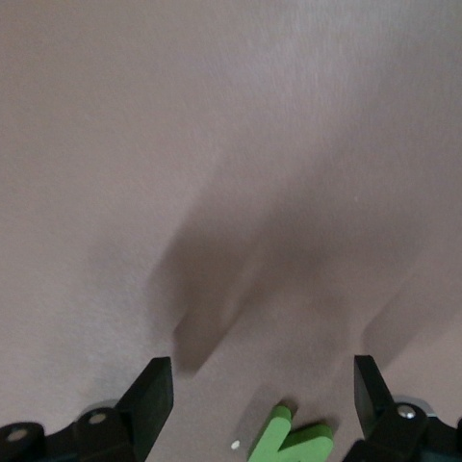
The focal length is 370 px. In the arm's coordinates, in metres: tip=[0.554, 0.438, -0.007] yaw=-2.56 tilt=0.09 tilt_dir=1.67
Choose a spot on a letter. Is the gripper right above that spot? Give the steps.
Letter: pixel (292, 439)
Where the gripper would land: (262, 368)
Offset right in the image: about 0.012 m
Offset up in the image: about -0.034 m
Image right, in the arm's axes = (cos(yaw), sin(yaw)) = (cos(-2.56), sin(-2.56)) = (-0.836, -0.549)
Image up, in the arm's axes = (-sin(yaw), cos(yaw)) = (0.549, -0.836)
Move = offset right * image right + offset up * image up = 0.012 * (-0.836, -0.549) + (-0.034) * (0.549, -0.836) = (-0.029, 0.022) m
New position = tip + move = (0.554, 0.438) + (-0.029, 0.022) = (0.525, 0.460) m
Length of the move = sqrt((-0.029)^2 + 0.022^2) = 0.036 m
Lined up (within 0.02 m)? 0.036 >= 0.02, so no
